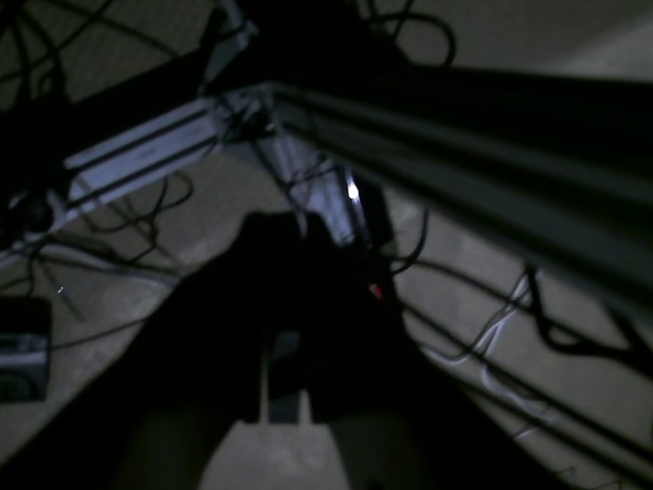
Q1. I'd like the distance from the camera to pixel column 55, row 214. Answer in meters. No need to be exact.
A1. 0.45 meters

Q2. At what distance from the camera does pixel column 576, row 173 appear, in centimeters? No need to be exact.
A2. 19 centimeters

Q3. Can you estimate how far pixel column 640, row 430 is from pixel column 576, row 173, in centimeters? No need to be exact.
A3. 123 centimeters

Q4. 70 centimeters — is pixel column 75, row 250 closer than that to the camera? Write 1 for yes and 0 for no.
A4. 1

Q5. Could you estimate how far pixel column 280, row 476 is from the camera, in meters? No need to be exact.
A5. 0.84 meters

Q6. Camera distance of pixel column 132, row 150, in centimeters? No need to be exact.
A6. 47 centimeters

